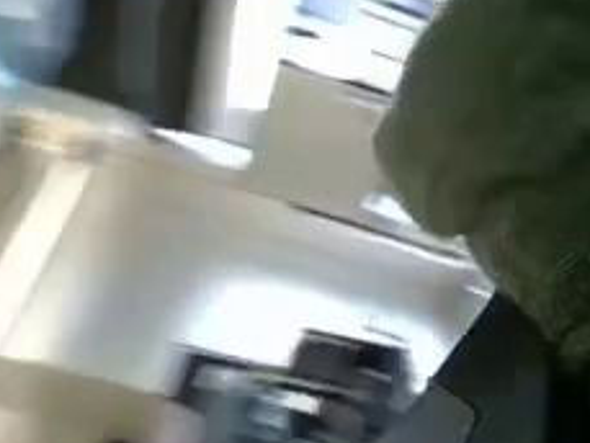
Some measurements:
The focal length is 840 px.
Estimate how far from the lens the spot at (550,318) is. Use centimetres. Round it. 8 centimetres
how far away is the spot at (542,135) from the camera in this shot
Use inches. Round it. 3 inches
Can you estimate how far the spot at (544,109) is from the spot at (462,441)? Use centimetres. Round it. 4 centimetres
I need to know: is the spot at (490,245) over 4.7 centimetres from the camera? yes
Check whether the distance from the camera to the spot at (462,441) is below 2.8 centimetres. no
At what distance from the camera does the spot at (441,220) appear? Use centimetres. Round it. 10 centimetres
